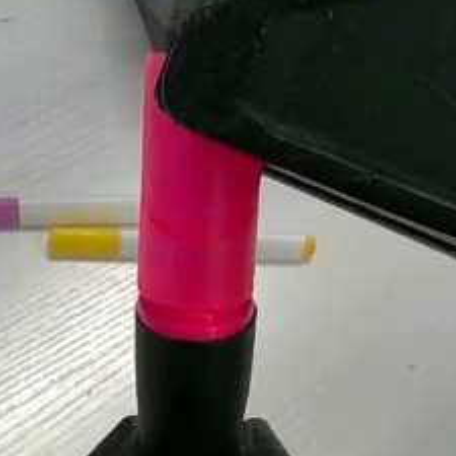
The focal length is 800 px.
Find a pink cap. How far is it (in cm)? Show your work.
Position in the image: (199, 225)
Opposite edges: (143, 195), (258, 199)
Size in pixels = sqrt((258 - 143)^2 + (199 - 195)^2) = 115 px
True size: about 1.6 cm
Distance = focal length * true size / size in pixels = 800 * 1.6 / 115 = 11.1 cm
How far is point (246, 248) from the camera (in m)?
0.111
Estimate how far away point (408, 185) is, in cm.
8.7
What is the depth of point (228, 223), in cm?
10.7
